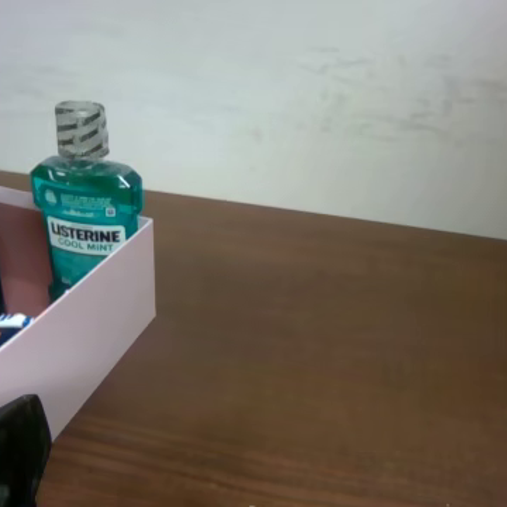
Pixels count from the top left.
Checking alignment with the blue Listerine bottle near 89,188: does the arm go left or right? For the blue Listerine bottle near 89,188, it's left.
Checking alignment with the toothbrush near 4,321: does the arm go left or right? For the toothbrush near 4,321, it's left.
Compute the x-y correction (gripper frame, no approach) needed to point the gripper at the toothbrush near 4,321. Move 7.9 inches left and 4.7 inches down.
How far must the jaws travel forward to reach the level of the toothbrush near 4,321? Looks like 8.6 inches.
